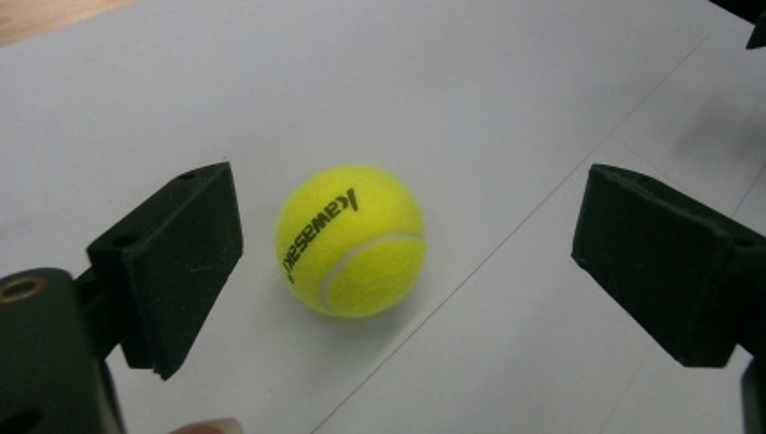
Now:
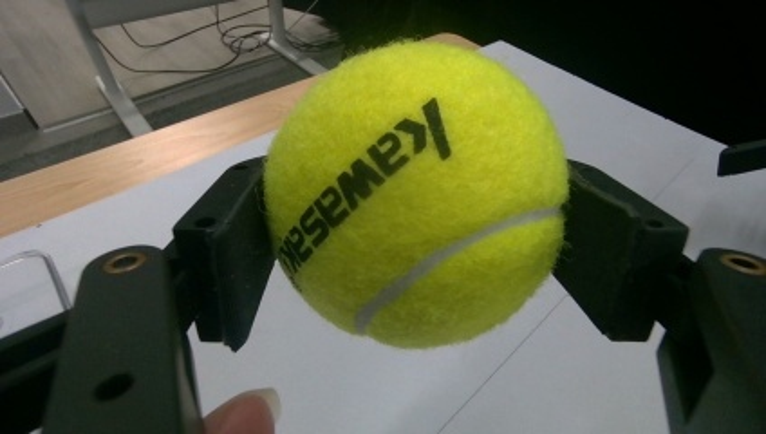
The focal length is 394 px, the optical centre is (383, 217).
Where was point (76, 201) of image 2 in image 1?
out of view
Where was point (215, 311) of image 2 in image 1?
on the gripper
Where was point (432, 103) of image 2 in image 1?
moved
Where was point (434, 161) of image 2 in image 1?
moved
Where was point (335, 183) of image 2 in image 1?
moved
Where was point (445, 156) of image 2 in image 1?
moved
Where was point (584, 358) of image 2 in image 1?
[565, 266]
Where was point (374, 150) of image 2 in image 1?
moved
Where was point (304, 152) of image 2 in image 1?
moved
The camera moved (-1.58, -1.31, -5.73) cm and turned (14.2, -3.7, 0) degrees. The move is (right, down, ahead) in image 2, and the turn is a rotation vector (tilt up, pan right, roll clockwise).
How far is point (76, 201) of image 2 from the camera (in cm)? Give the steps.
In image 1: out of view, so can't triangulate
Estimated depth ≈ 34.4 cm
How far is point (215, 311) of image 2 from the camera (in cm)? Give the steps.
In image 1: it moves with the camera, so can't triangulate
Estimated depth ≈ 8.2 cm
